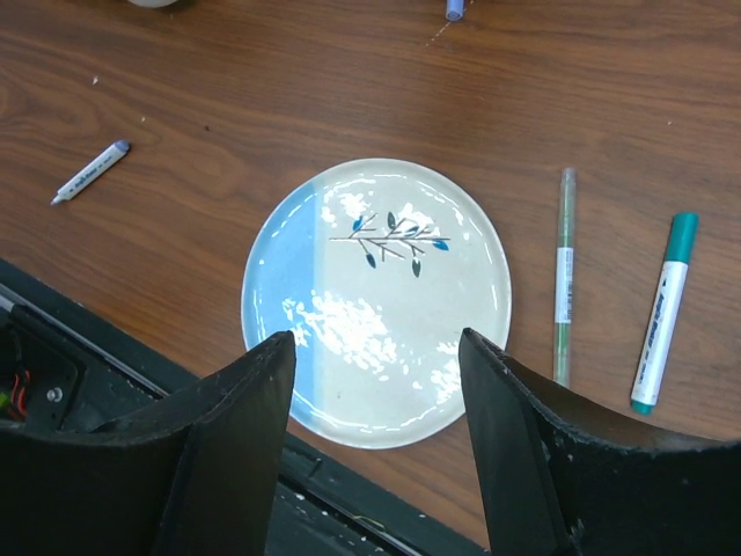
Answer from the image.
**Looking from the gripper camera, is the white pen at (114, 153) or the round plate at (376, 261) the one farther from the fingertips?**
white pen

**From the viewpoint of the camera, is the white pen at (114, 153) to the right or left of the green cap at (680, 246)?**
left

**which direction in depth does the green cap at (680, 246) travel to get to the white pen at (114, 153): farther from the camera or closer to it?**
farther

**Assuming the white pen at (114, 153) stays put, should the green cap at (680, 246) be carried down or up in the picture to reach it?**
up

